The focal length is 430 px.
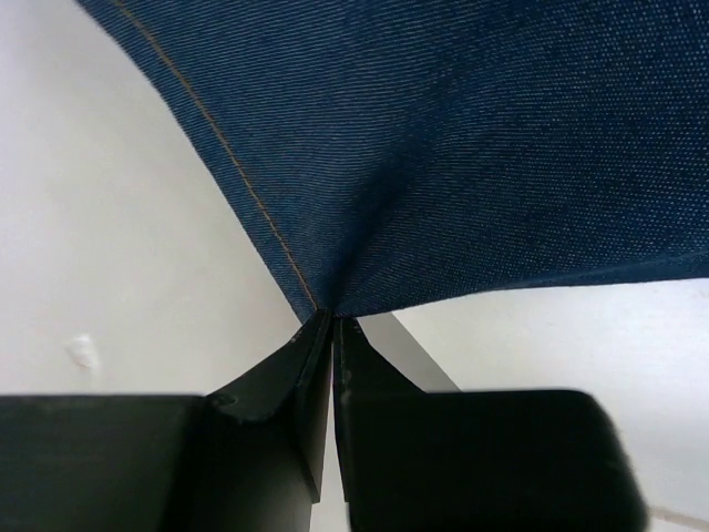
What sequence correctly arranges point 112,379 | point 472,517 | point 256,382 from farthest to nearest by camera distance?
1. point 112,379
2. point 256,382
3. point 472,517

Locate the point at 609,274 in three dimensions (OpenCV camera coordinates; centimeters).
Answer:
(7.8, 0.1, 12.7)

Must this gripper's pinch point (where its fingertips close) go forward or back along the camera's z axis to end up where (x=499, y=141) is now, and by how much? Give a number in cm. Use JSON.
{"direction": "back", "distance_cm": 3.4}

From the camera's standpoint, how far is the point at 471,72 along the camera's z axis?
4.35 inches

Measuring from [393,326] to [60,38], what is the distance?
22.6 cm

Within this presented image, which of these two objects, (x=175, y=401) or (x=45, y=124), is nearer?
(x=175, y=401)

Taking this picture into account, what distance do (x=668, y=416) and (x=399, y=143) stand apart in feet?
0.50

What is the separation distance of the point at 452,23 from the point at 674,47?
0.154 ft

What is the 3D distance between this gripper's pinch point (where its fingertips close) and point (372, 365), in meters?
0.06

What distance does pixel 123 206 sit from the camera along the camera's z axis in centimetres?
22.3

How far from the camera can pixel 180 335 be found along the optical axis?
22.8 centimetres

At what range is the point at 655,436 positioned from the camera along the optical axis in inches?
7.18

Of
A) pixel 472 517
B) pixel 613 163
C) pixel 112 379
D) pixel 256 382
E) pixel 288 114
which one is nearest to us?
pixel 472 517

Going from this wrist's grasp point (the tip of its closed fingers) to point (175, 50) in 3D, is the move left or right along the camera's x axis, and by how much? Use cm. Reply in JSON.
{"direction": "left", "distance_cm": 5.3}

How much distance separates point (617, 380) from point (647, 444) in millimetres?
46

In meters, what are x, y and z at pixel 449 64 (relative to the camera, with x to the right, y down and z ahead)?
(0.027, -0.054, 0.111)

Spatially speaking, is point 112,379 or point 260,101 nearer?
point 260,101

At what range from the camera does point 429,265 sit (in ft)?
0.45

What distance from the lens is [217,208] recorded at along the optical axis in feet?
0.81

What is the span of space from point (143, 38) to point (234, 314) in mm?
143

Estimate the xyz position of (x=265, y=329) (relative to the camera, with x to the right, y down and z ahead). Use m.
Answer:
(-0.047, 0.034, 0.252)

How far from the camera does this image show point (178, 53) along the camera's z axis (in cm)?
14.5

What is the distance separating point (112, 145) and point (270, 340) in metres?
0.14

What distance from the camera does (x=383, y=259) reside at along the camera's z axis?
143 millimetres

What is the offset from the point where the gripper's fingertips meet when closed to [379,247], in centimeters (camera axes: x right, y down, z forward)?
(1.6, -2.5, -0.6)

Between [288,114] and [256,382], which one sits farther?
[288,114]

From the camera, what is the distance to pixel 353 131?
132 mm
